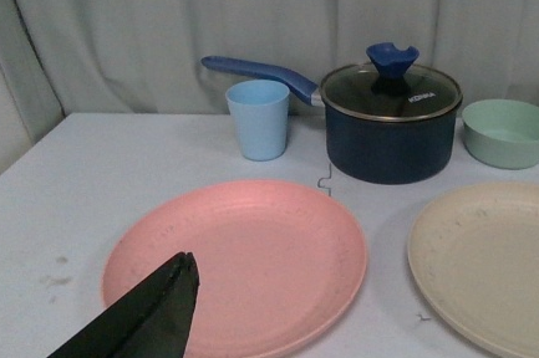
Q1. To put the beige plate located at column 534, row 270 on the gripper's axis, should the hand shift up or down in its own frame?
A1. down

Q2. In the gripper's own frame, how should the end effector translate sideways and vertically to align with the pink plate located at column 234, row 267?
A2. 0.110 metres left / 0.252 metres down

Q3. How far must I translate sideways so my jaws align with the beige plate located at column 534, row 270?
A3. 0.164 metres right

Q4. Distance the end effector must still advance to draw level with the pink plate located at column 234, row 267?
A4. 0.266 metres

